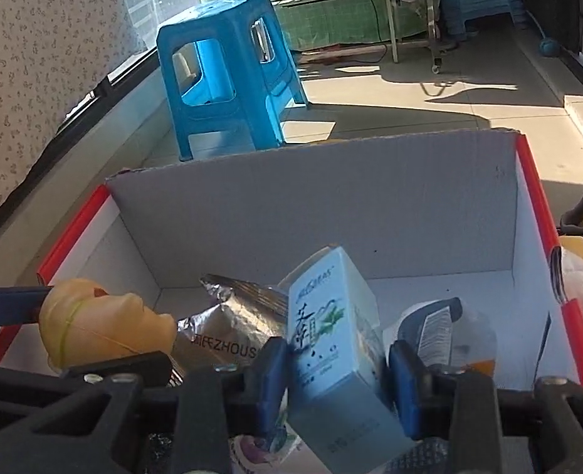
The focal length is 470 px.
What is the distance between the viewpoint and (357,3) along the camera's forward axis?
1.675 metres

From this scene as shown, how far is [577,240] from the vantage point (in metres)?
0.302

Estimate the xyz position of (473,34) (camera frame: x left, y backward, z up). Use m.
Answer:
(-0.760, -1.757, 0.875)

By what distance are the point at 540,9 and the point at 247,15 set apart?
113.4 cm

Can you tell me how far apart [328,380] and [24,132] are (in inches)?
39.77

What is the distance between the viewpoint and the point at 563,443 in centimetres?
6.0

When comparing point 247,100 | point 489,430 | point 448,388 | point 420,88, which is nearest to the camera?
point 489,430

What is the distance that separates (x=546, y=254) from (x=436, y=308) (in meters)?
0.060

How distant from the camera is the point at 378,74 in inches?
65.17

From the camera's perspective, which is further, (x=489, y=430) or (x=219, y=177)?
(x=219, y=177)

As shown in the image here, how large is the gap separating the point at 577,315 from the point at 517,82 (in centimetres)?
149.5

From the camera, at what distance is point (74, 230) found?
0.931 ft

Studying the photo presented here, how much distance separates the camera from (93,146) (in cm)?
131.6

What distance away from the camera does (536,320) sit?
0.677 feet

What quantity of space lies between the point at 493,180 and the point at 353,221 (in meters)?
0.091

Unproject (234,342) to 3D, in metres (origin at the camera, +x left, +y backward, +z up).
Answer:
(0.034, -0.267, -0.061)

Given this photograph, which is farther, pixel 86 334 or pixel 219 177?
pixel 219 177

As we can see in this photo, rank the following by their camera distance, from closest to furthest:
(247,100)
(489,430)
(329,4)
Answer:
(489,430) → (247,100) → (329,4)

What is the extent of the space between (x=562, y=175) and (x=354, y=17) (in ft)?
3.709

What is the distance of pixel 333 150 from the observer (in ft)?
0.872

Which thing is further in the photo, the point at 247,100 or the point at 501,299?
the point at 247,100

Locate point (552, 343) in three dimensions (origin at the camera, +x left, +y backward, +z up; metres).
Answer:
(-0.109, -0.171, -0.045)

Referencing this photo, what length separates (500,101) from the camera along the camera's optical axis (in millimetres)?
1301
